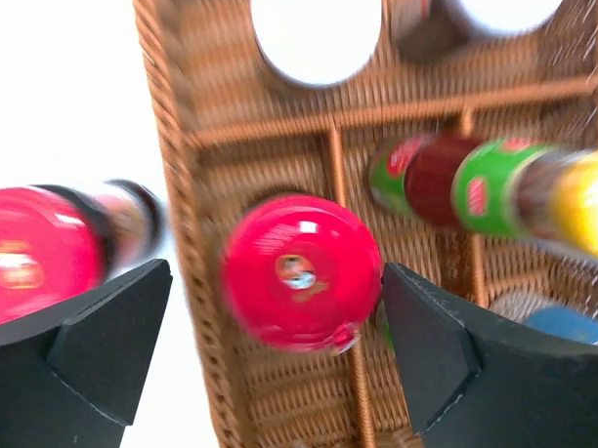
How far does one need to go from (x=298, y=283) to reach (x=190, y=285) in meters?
0.11

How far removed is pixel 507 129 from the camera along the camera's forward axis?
0.30 m

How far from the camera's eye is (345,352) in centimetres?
31.3

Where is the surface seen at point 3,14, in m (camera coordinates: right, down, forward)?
(-0.205, -0.146, 0.259)

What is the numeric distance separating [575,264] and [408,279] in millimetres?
247

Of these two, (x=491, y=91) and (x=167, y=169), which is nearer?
(x=167, y=169)

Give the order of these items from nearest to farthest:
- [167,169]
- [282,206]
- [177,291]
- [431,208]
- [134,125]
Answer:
[282,206], [431,208], [167,169], [134,125], [177,291]

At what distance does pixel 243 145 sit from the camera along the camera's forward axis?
0.922 feet

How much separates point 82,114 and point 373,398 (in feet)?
1.05

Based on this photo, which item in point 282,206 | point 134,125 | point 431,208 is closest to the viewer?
point 282,206

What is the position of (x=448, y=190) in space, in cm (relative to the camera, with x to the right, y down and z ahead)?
(6.7, -1.5, 17.4)

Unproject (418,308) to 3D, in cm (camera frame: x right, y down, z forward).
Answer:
(3.3, 2.4, 10.7)

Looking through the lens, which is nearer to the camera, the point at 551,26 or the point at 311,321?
the point at 311,321

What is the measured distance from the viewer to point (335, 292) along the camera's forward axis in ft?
0.52

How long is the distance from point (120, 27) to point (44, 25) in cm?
5.2

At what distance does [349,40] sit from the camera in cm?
18.7

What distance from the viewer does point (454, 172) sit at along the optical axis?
17.2 cm

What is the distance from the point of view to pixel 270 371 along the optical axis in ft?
1.01

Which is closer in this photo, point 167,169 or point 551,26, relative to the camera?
point 167,169

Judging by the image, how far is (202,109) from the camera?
274mm

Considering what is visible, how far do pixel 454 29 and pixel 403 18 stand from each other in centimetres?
6.3

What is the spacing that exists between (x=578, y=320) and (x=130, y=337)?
10.91 inches

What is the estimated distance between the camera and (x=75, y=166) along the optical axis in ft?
0.91
